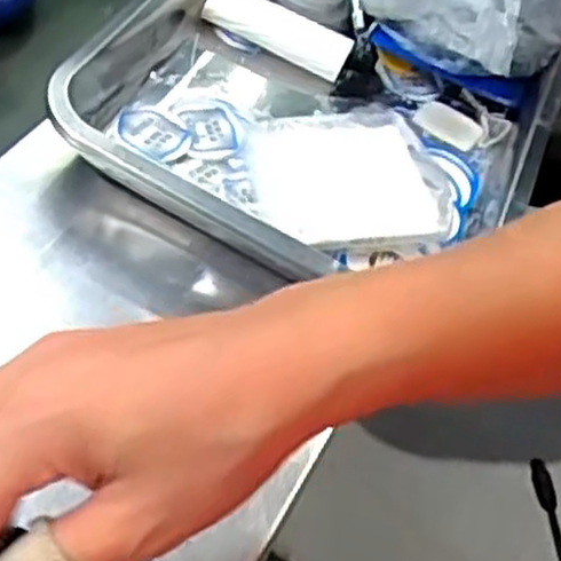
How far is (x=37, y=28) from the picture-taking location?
0.619m

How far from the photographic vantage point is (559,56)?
0.617 meters

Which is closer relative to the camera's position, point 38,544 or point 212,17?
point 38,544

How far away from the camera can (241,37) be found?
1.987 feet

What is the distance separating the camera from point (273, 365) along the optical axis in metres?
0.260

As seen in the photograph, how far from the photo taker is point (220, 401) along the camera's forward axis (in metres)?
0.250

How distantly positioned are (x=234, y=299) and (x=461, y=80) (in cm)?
24.0

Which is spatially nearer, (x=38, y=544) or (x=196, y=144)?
(x=38, y=544)

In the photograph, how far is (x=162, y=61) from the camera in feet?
1.898

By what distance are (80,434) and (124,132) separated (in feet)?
1.054

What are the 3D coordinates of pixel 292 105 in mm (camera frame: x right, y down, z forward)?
(8, -116, 589)

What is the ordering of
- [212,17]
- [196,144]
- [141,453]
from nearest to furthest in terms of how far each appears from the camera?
[141,453], [196,144], [212,17]

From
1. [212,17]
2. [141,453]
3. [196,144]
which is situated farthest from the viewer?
[212,17]

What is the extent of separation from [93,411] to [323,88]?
40.8 centimetres

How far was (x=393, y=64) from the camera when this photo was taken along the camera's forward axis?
62.6 cm

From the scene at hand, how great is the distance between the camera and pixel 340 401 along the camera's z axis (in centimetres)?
26.3

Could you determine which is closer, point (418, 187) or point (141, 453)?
point (141, 453)

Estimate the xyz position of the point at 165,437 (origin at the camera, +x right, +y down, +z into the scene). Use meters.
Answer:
(-0.031, 0.040, 0.242)

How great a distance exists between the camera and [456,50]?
0.603m

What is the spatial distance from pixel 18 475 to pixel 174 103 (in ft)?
1.153

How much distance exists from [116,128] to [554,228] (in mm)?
299

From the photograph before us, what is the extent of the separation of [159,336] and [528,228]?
0.130m

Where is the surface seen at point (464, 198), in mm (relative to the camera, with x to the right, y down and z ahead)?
(110, -51, 554)
